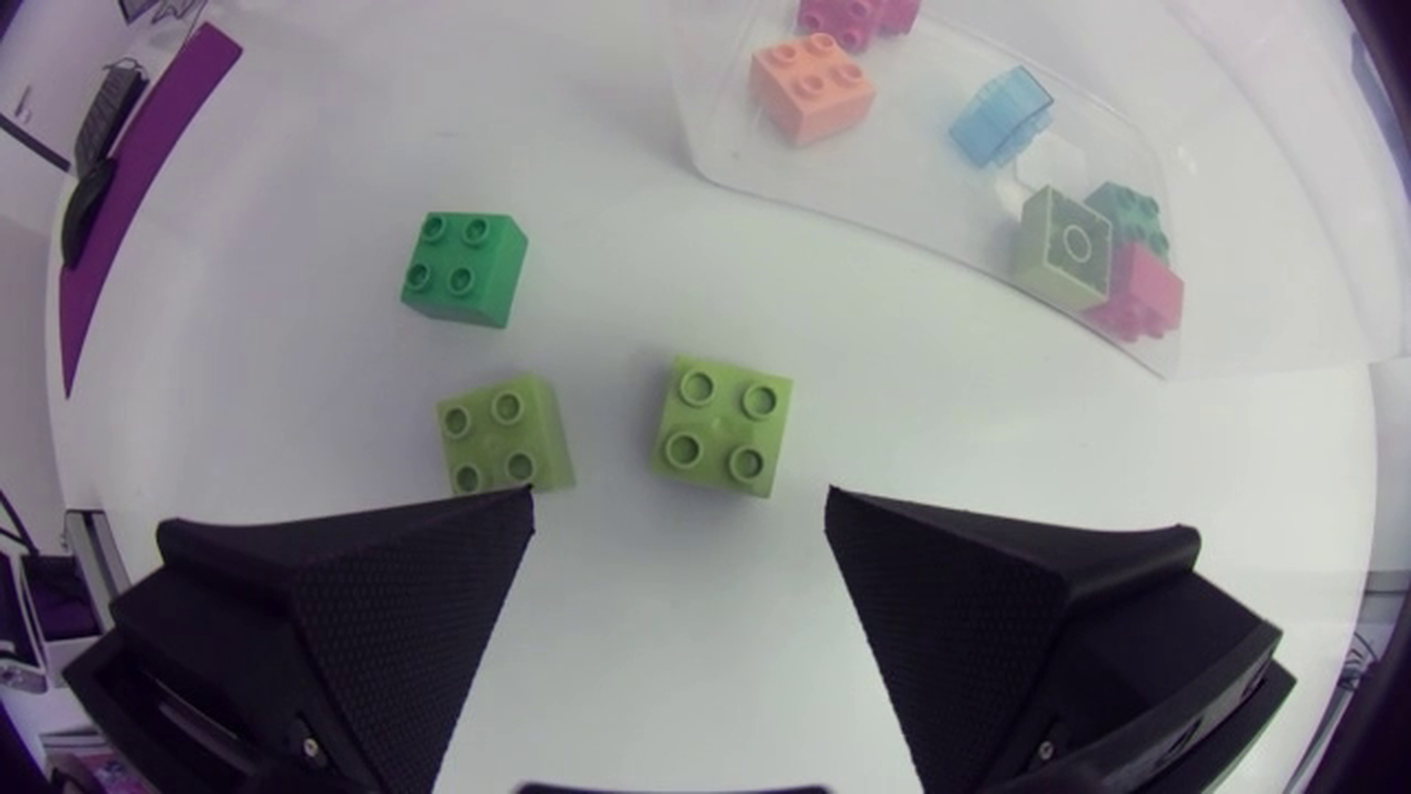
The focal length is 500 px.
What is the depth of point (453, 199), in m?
0.164
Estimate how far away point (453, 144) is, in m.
0.169
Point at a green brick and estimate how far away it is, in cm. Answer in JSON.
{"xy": [466, 263], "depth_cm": 13.8}
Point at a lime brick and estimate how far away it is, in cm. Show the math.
Location: (724, 424)
Opposite edges: (663, 412), (781, 439)
Size in pixels = sqrt((781 - 663)^2 + (439 - 412)^2) = 121 px
Actual size: about 3.1 cm
Depth = focal length * actual size / size in pixels = 500 * 3.1 / 121 = 12.8 cm
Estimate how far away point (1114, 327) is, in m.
0.132
